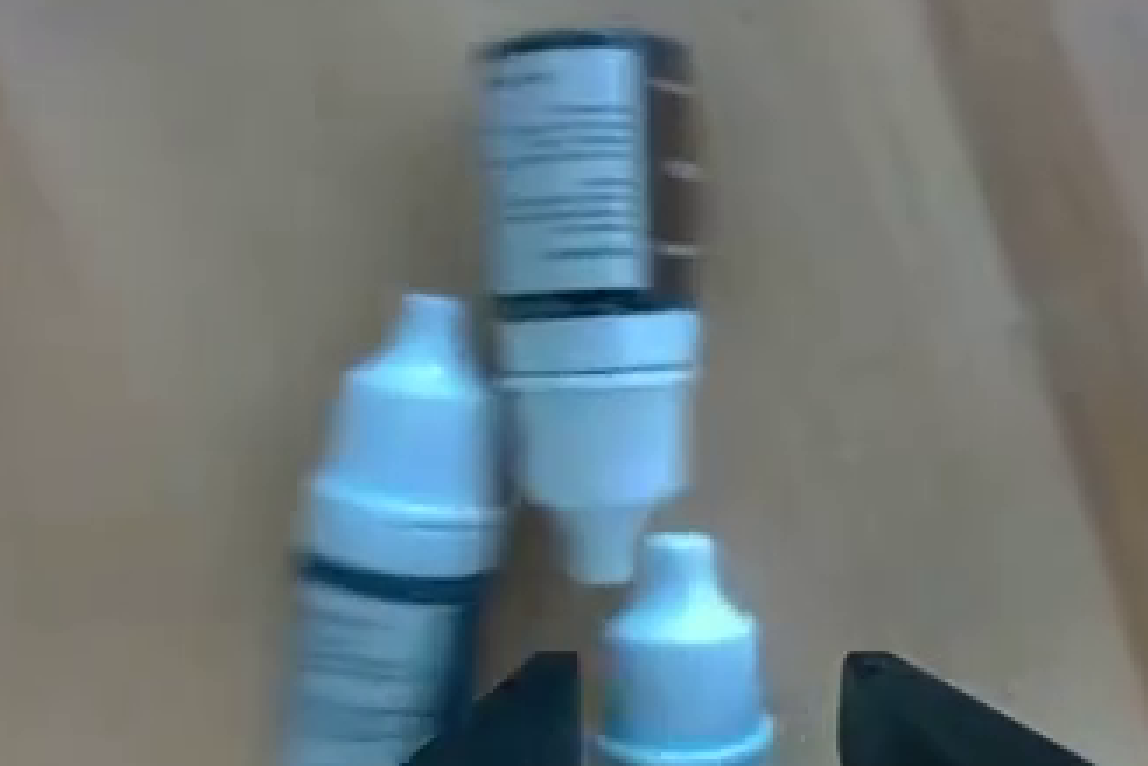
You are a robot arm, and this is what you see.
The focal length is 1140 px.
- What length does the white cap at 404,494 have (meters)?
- approximately 0.026 metres
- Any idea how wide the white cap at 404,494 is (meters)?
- approximately 0.015 metres
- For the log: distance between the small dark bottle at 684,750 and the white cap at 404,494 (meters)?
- approximately 0.035 metres
